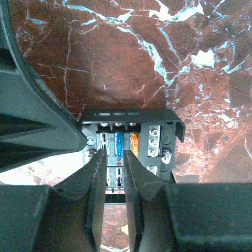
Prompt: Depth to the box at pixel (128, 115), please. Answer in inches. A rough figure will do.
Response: Around 7 inches.

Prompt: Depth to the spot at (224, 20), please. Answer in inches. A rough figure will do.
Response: Around 7 inches.

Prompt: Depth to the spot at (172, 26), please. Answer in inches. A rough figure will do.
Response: Around 7 inches.

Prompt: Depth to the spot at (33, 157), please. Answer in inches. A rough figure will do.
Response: Around 5 inches.

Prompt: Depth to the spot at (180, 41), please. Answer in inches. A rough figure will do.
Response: Around 7 inches.

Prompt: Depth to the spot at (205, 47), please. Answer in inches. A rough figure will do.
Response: Around 7 inches.

